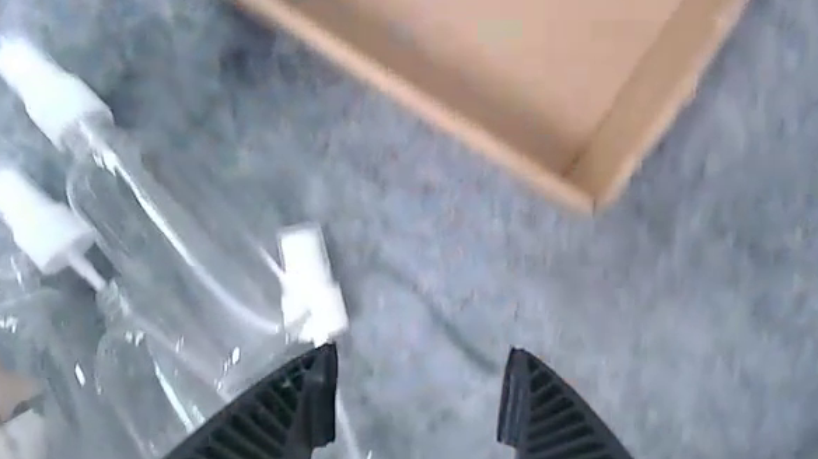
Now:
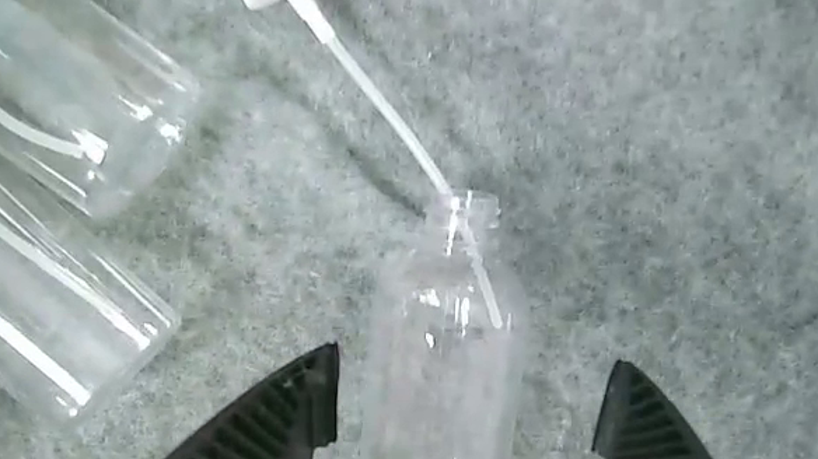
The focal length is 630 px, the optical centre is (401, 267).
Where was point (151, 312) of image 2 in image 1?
hidden
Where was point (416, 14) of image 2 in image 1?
[498, 237]
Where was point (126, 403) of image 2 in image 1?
out of view
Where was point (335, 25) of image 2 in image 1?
[442, 242]
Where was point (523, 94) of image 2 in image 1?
[569, 293]
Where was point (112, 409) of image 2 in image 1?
out of view
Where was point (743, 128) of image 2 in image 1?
[723, 324]
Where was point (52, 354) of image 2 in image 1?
hidden
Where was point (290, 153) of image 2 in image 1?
[403, 323]
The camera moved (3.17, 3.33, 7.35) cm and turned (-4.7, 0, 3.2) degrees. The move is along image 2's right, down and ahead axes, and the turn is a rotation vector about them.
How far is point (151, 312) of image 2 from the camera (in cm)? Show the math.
Match in image 1: hidden, so can't triangulate
Depth ≈ 18.4 cm
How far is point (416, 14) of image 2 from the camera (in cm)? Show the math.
Match in image 1: (498, 237)
Lens distortion: small
Without the rotation = (498, 237) rotated by (4.7, 0, -3.2) degrees = (495, 179)
Parallax in y = 179 - 14 = 165 px
Pixels from centre = 179 - 267 = -88 px
Depth = (focal length * move down - pixels from centre * move ahead) / parallax = (630 * 3.33 - (-88) * 7.35) / 165 = (2097.9 - (-646.8)) / 165 = 2744.7 / 165 = 16.6 cm
